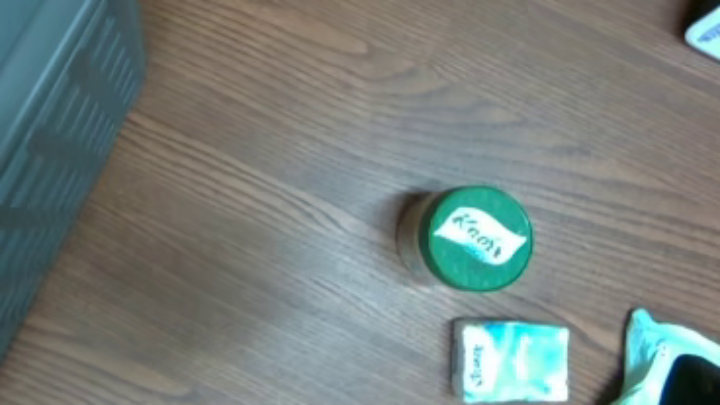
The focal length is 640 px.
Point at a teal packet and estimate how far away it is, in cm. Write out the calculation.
Pixel: (509, 355)
Edge pixels: (454, 360), (566, 360)
Apparent span = 566 - 454 = 112 px
True span ≈ 7.7 cm
Depth = focal length · true span / apparent span = 640 · 7.7 / 112 = 44.0 cm
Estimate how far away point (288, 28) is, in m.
0.484
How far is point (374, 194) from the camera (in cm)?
47.3
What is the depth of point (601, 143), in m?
0.484
